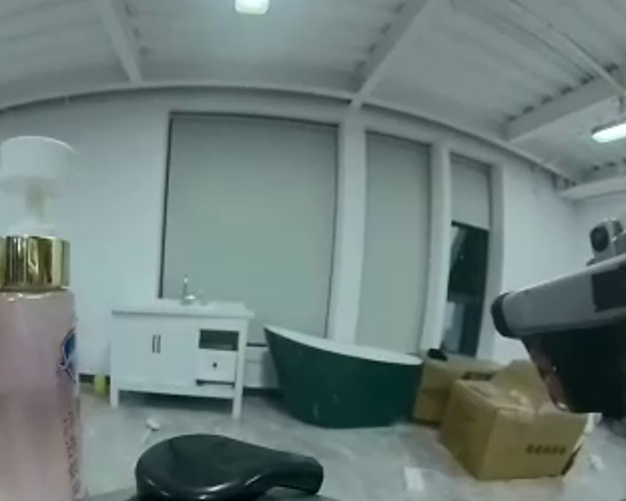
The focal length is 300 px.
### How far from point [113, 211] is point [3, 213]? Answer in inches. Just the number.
46

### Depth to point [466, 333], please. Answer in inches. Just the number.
143

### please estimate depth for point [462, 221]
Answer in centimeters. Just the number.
352

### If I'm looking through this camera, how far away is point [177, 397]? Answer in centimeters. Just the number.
204

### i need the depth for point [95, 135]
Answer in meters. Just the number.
2.38

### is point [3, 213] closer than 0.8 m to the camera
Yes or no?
no

